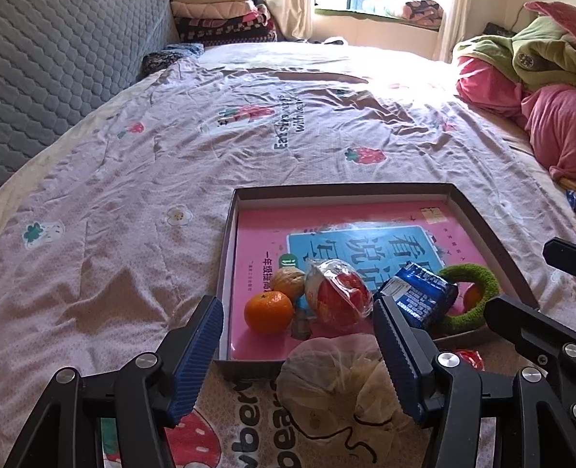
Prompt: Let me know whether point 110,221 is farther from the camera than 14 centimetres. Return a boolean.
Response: True

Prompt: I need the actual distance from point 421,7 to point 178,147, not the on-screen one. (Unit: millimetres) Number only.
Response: 2948

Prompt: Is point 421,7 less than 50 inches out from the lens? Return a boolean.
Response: False

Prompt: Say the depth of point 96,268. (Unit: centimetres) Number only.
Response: 28.6

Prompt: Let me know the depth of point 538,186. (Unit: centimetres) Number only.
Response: 43.1

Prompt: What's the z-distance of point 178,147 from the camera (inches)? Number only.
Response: 19.1

